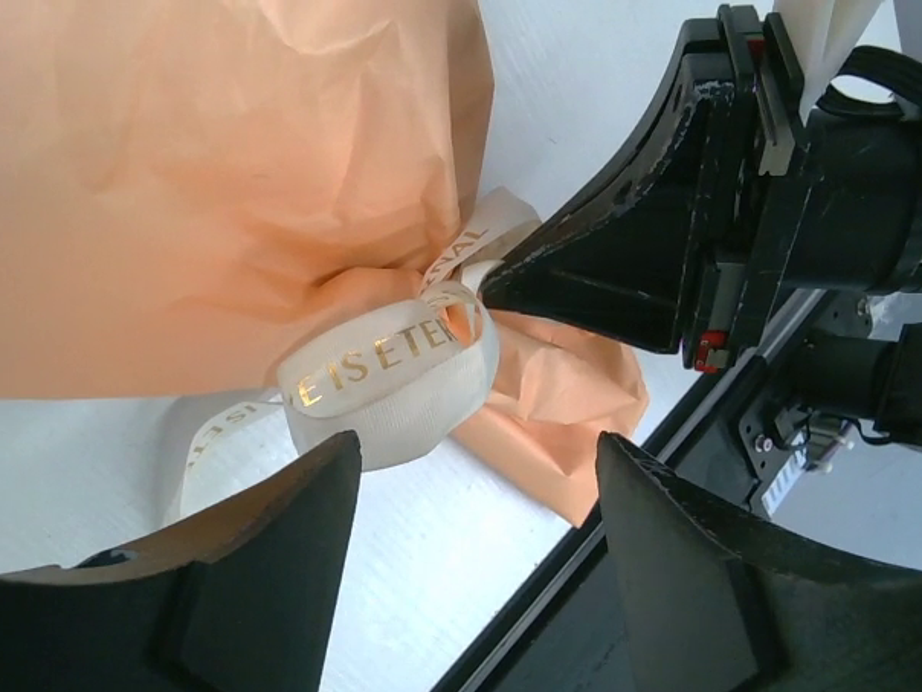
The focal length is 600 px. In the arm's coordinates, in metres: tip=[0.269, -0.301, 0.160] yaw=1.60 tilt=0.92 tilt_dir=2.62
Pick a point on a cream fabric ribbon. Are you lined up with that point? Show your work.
Cream fabric ribbon: at (393, 378)
Going straight down, the gripper lands at: (389, 412)
Offset right in the image ~ 0.002 m
Offset up in the image ~ 0.010 m
Image right, in the arm's axes = (cos(yaw), sin(yaw)) = (cos(1.60), sin(1.60)) = (-0.029, 1.000)
Image up, in the arm's axes = (-sin(yaw), cos(yaw)) = (-1.000, -0.029)
Move = offset right * image right + offset up * image up = 0.002 * (-0.029, 1.000) + 0.010 * (-1.000, -0.029) = (-0.010, 0.002) m
Target = tip + move = (0.269, -0.301) + (-0.010, 0.002) = (0.259, -0.299) m
Length of the move = sqrt((-0.010)**2 + 0.002**2) = 0.010 m
Lined up (within 0.02 m)? 0.010 < 0.02, so yes
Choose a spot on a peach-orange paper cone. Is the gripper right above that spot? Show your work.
Peach-orange paper cone: at (226, 176)
Going straight down, the gripper lands at: (389, 412)
Offset right in the image ~ -0.039 m
Offset up in the image ~ 0.073 m
Image right, in the arm's axes = (cos(yaw), sin(yaw)) = (cos(1.60), sin(1.60)) = (-0.029, 1.000)
Image up, in the arm's axes = (-sin(yaw), cos(yaw)) = (-1.000, -0.029)
Move = offset right * image right + offset up * image up = -0.039 * (-0.029, 1.000) + 0.073 * (-1.000, -0.029) = (-0.072, -0.041) m
Target = tip + move = (0.269, -0.301) + (-0.072, -0.041) = (0.197, -0.342) m
Length of the move = sqrt((-0.072)**2 + (-0.041)**2) = 0.083 m
Lined up (within 0.02 m)? 0.083 >= 0.02, so no
